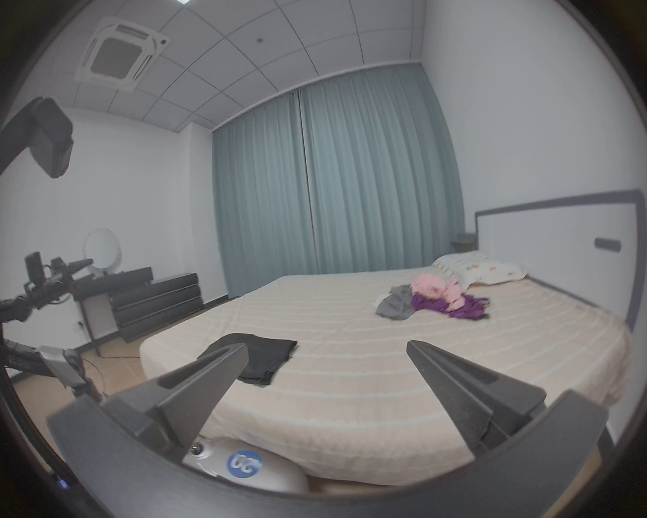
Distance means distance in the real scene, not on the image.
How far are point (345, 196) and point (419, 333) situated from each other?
163.0cm

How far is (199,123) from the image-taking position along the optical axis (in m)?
1.989

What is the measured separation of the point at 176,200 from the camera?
7.006 ft

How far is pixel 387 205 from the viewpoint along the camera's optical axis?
5.735 ft

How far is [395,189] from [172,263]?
3.248 m

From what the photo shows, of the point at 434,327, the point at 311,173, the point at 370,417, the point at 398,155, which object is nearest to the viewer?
the point at 370,417

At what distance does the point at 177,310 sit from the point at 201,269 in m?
0.659

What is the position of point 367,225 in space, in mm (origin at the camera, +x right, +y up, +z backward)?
(480, 367, -1846)

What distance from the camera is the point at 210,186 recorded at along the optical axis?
2.379 metres

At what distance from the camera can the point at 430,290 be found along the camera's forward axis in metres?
0.674

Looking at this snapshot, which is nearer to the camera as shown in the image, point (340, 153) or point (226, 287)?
point (340, 153)

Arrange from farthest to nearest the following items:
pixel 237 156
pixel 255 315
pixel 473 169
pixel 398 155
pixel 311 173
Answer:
1. pixel 237 156
2. pixel 311 173
3. pixel 398 155
4. pixel 473 169
5. pixel 255 315

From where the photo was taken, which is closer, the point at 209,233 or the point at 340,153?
the point at 340,153

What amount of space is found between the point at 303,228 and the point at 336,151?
973 mm

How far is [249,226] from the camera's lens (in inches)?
90.31

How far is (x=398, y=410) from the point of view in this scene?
0.910 feet

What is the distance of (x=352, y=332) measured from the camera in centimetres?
62.4

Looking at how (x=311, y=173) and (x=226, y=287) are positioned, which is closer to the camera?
(x=311, y=173)

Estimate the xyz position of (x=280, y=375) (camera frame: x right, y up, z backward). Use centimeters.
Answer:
(-12.1, -32.7, -43.4)

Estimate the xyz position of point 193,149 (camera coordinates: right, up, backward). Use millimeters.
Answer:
(-1977, 1683, -2014)

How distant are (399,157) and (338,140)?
712 mm

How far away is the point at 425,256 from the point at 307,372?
68.88 inches

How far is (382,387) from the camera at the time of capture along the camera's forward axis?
351 millimetres
